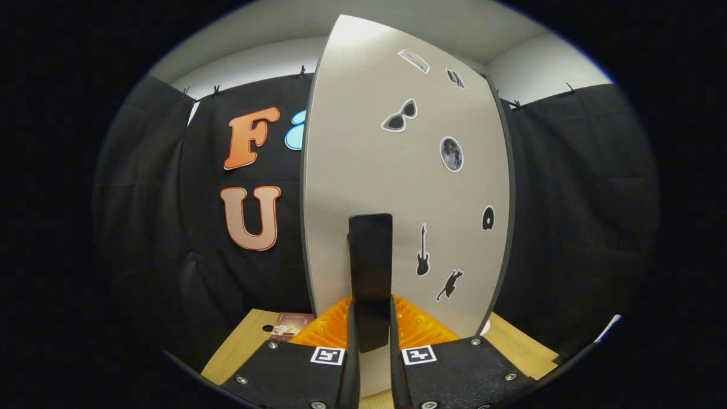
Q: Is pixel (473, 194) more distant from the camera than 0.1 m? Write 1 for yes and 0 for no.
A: 1
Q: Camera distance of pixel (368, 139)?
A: Around 0.166 m
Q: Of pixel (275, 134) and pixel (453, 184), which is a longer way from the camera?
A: Pixel (275, 134)
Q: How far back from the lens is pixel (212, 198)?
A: Around 0.696 m
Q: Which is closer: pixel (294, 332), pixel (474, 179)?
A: Pixel (474, 179)
